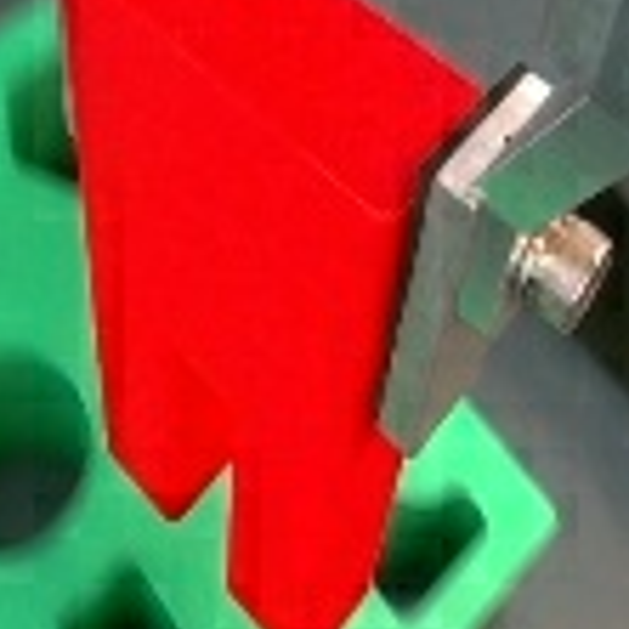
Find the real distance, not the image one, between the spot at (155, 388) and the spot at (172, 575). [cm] Approx. 8.4 centimetres
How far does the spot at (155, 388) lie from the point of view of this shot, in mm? Approx. 175 millimetres
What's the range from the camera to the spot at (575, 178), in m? Approx. 0.102 metres
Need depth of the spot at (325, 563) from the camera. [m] Approx. 0.163 metres
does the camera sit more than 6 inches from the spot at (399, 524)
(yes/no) Yes
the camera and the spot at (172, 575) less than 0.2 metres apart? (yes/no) No
